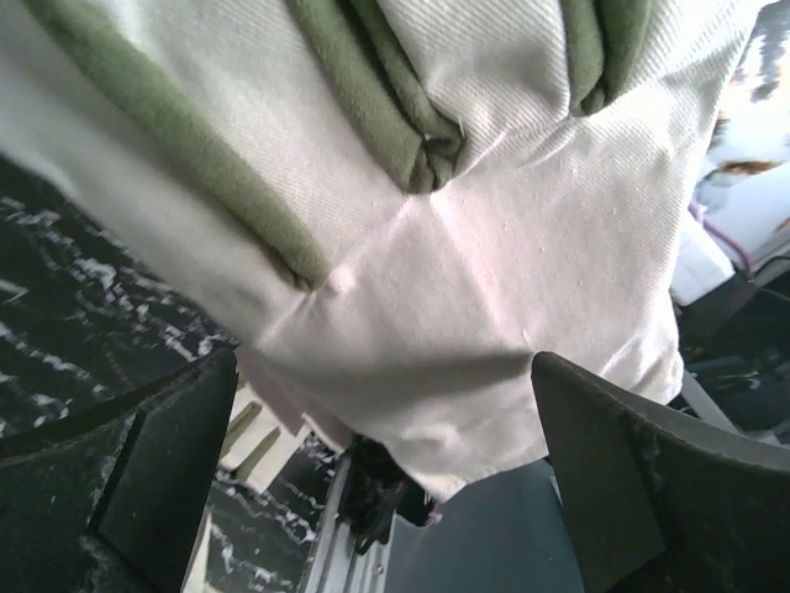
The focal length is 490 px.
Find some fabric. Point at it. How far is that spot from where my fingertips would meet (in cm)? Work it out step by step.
Where the fingertips would meet: pixel (383, 361), depth ≈ 14.9 cm
Fabric: pixel (415, 142), depth ≈ 10.2 cm
Ahead = object depth − fingertip depth = 10.2 − 14.9 = -4.7 cm
Right of the fingertips ≈ 0.7 cm
Down from the fingertips ≈ -5.2 cm
Distance = √(ahead² + right² + down²) = √((-4.7)² + 0.7² + (-5.2)²) = 7.0 cm
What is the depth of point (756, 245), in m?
0.697
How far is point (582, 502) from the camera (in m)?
0.112
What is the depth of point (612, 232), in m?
0.136
